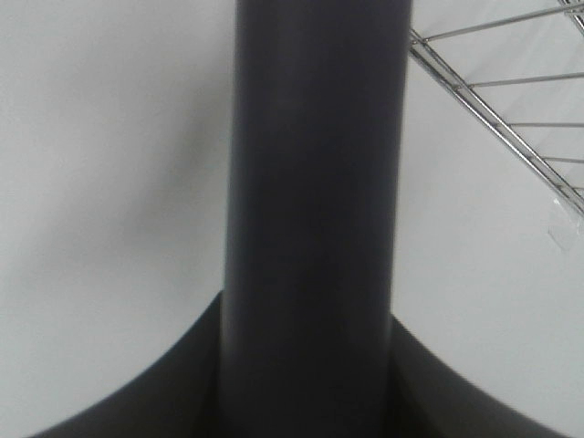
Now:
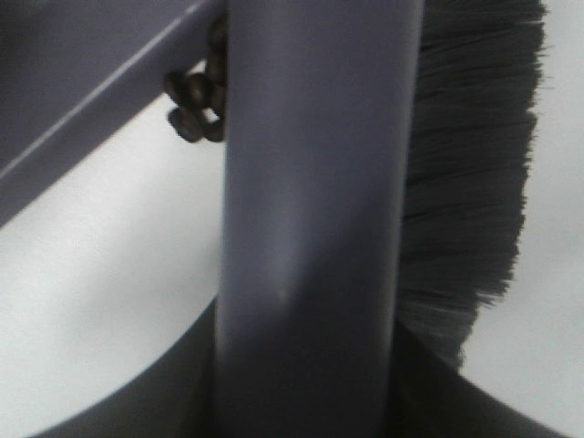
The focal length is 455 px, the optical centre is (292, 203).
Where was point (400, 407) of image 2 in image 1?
on the gripper
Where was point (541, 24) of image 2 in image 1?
out of view
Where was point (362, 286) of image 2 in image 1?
moved
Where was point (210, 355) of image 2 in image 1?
on the gripper
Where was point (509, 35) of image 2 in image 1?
out of view
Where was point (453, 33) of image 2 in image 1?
out of view
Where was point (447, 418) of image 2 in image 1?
on the gripper
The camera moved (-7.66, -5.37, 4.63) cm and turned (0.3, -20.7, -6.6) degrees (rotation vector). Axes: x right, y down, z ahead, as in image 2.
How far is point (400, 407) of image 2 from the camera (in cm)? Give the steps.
In image 1: it moves with the camera, so can't triangulate
Depth ≈ 6.8 cm
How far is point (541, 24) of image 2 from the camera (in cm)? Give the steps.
In image 1: out of view, so can't triangulate
Depth ≈ 12.0 cm
